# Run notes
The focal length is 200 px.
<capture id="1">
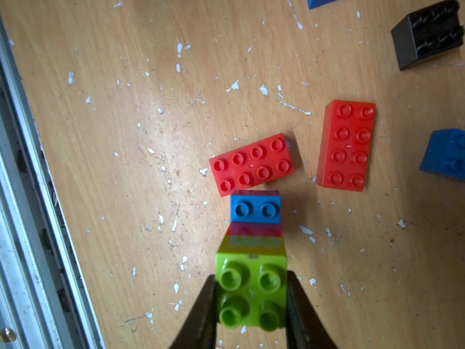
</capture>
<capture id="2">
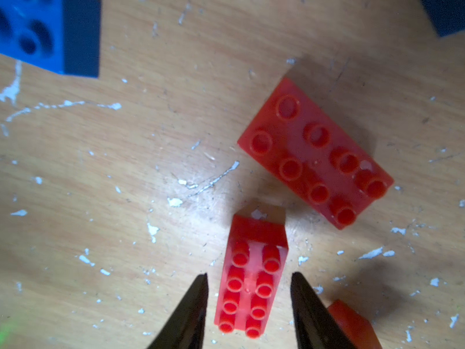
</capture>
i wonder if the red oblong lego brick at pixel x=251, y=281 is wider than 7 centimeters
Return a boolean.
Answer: False
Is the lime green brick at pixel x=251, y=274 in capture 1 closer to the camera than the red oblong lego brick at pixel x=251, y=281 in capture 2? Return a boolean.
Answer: True
